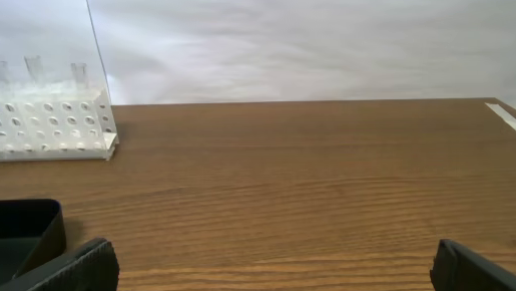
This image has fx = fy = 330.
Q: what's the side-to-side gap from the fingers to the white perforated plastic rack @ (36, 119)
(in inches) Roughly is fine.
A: Left 13 inches.
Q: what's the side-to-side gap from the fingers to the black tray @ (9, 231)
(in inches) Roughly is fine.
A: Left 11 inches.
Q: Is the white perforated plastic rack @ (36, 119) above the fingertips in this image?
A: Yes.
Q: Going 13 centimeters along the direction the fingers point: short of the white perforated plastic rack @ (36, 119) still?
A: Yes.
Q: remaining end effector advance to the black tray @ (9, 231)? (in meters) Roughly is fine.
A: 0.14 meters.
